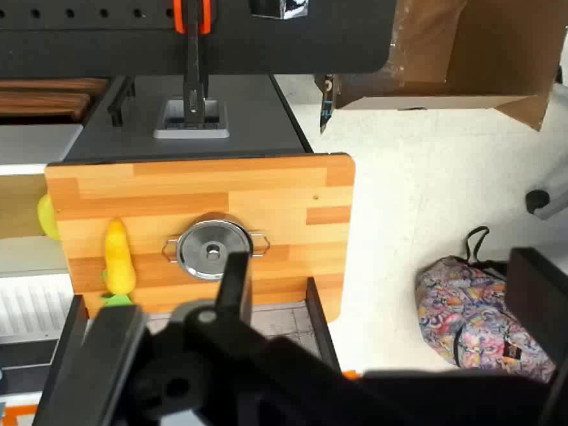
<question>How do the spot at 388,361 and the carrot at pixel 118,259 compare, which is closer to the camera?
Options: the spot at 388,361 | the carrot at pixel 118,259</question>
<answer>the carrot at pixel 118,259</answer>
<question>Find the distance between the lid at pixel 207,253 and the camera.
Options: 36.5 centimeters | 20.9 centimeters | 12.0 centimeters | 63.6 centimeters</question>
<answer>63.6 centimeters</answer>
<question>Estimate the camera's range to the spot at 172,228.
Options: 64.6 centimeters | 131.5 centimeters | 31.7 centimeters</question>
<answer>64.6 centimeters</answer>
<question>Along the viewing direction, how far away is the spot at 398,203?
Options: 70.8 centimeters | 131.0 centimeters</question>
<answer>131.0 centimeters</answer>
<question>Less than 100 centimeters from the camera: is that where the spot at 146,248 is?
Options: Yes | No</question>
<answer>Yes</answer>
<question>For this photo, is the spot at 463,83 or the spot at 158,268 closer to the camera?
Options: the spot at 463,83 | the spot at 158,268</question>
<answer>the spot at 158,268</answer>
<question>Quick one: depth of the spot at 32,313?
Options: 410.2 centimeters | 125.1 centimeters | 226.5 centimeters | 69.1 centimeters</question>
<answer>69.1 centimeters</answer>
